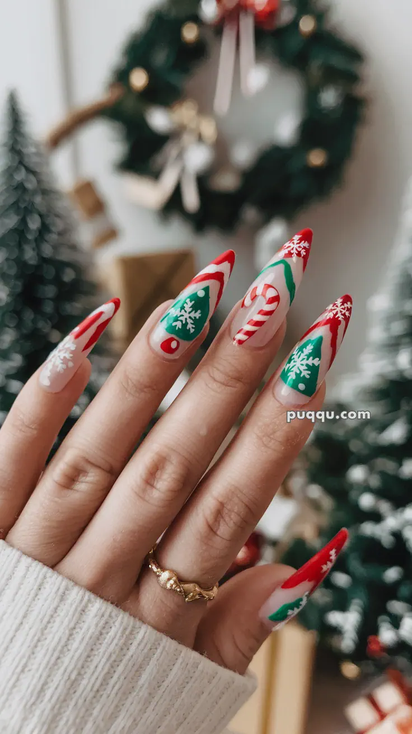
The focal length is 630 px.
required jaw opening for the long stiletto nail at (272, 293): 1 cm
the gold ring maximum length: 2 cm
range to the long stiletto nail at (272, 293): 15 cm
the gold ring depth from viewpoint: 15 cm
the long stiletto nail at (272, 293) longest visible dimension: 3 cm
